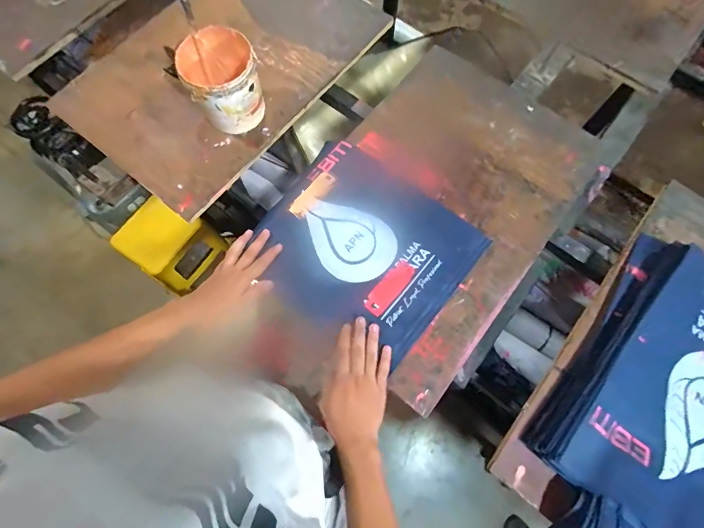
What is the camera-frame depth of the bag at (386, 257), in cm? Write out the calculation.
Edges: (411, 186), (272, 370)
Actual span parallel to the image plane ≈ 39.0 cm
Span in pixels = √((411 − 272)² + (370 − 186)²) = 231 px
Focal length ≈ 370 px
Depth = focal length × actual span ÷ span in pixels = 370 × 39.0 ÷ 231 = 62.5 cm
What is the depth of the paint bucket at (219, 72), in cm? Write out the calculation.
Edges: (199, 29), (249, 131)
Actual span parallel to the image plane ≈ 19.8 cm
Span in pixels = √((249 − 199)² + (131 − 29)²) = 114 px
Depth = focal length × actual span ÷ span in pixels = 370 × 19.8 ÷ 114 = 64.3 cm
